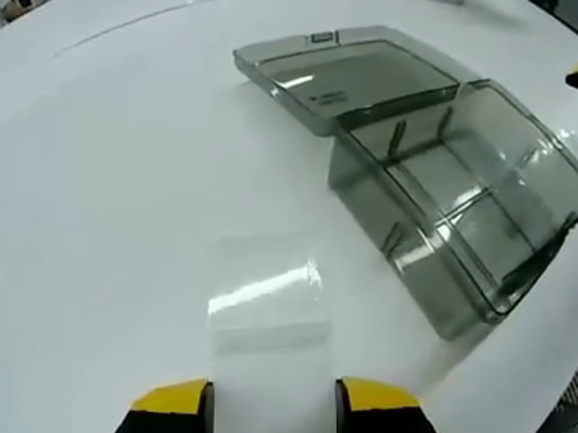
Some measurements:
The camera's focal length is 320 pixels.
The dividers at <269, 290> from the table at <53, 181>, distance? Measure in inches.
approximately 6.8 in
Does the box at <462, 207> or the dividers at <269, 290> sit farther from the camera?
the box
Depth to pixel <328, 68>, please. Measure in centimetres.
approximately 21.3 cm
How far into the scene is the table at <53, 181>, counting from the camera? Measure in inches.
approximately 7.1 in
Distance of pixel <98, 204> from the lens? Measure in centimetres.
approximately 17.0 cm
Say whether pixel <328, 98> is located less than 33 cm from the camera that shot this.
yep
